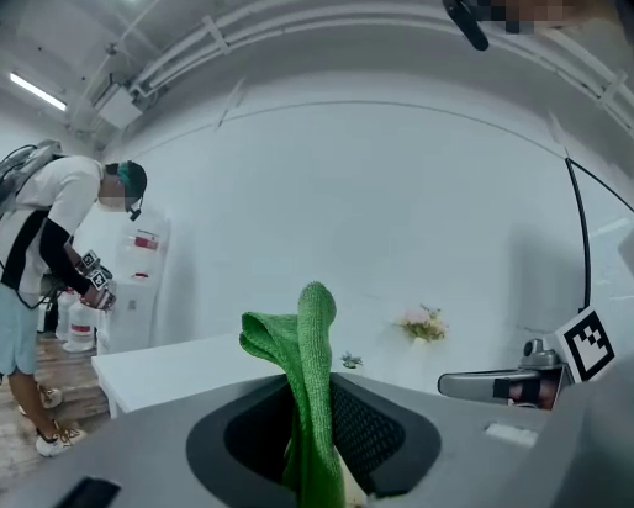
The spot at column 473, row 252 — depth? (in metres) 0.664
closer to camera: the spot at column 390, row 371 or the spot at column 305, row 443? spot at column 305, row 443
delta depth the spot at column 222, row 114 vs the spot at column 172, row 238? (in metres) 0.272
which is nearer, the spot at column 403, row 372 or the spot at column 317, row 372 spot at column 317, row 372
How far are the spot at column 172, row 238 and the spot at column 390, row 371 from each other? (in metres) 1.521
